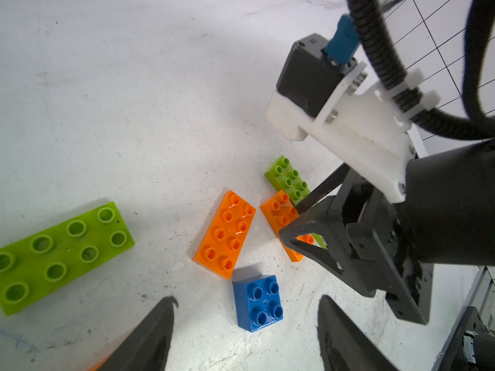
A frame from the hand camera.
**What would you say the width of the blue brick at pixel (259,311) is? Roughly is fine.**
4 centimeters

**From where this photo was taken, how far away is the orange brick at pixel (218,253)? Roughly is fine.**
16 centimeters

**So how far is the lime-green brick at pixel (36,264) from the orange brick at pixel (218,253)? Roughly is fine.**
11 centimeters

